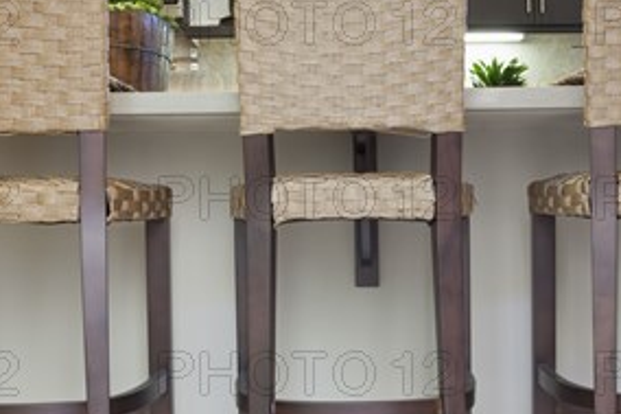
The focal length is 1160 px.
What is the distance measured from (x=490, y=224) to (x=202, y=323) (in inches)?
25.6

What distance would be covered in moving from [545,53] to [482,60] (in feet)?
0.96

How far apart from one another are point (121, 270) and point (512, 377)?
34.2 inches

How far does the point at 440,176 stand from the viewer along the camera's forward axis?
194cm

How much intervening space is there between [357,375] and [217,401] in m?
0.30

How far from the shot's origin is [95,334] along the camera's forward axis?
6.47ft

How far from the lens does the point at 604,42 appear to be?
6.30 feet

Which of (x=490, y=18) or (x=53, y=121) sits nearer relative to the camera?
(x=53, y=121)

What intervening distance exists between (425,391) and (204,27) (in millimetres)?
2730

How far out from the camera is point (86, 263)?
1958 mm

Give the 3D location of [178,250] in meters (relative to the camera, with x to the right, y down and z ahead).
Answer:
(-0.28, 0.09, 2.48)

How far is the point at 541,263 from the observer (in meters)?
2.33

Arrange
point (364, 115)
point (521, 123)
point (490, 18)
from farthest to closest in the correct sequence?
point (490, 18) > point (521, 123) > point (364, 115)

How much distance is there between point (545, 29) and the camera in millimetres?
4805

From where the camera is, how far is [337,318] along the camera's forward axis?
2.47m

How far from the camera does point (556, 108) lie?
6.60 ft

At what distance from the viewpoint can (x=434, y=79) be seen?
1.91 metres

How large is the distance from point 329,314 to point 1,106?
85cm

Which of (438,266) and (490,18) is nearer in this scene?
(438,266)

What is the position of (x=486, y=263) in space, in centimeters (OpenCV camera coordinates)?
(38, 12, 246)

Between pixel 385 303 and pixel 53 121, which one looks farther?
pixel 385 303

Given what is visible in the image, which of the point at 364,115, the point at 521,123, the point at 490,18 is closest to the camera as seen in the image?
the point at 364,115

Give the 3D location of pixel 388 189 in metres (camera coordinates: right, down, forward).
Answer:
(0.13, -0.03, 1.92)
